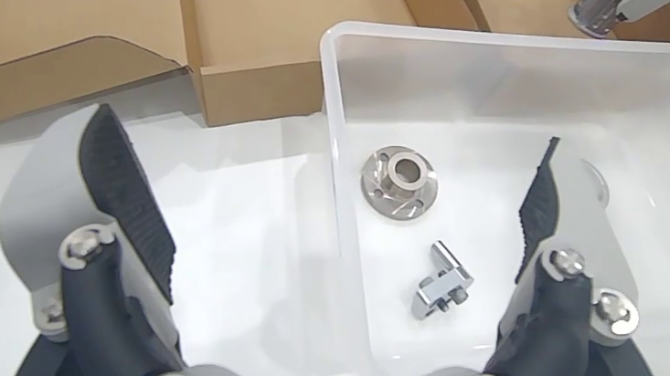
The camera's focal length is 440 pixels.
Could you tell me whether the flanged disc at pixel <399, 182> would fit into a gap 10 cm wide? (Y/N)
Y
Depth of the flanged disc at pixel <399, 182> from the viewer?
30.8 cm
I want to know how far the small bracket at pixel <443, 281> is from the camera.
27.9 cm
